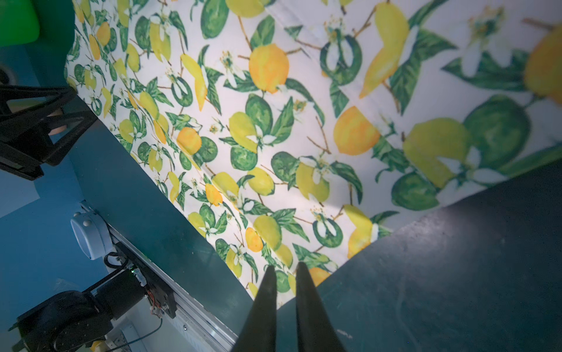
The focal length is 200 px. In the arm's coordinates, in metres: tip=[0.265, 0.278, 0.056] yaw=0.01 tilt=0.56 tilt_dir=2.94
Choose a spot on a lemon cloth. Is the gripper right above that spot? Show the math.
Lemon cloth: at (309, 121)
Going straight down, the gripper lands at: (318, 239)
Gap right in the picture: about -0.010 m
Gap up in the picture: about 0.067 m
Picture right, in the arm's axes = (cos(yaw), sin(yaw)) = (cos(0.01), sin(0.01)) = (1.000, 0.010)
Picture up, in the arm's axes = (-sin(yaw), cos(yaw)) = (-0.010, 1.000)
Move = gap right * picture right + gap up * picture up = -0.010 * (1.000, 0.010) + 0.067 * (-0.010, 1.000) = (-0.011, 0.067) m
Target = tip + move = (0.265, 0.278) + (-0.011, 0.067) = (0.254, 0.345) m
Length of the move = sqrt((-0.011)^2 + 0.067^2) = 0.068 m
Lined up (within 0.02 m)? 0.068 >= 0.02, so no
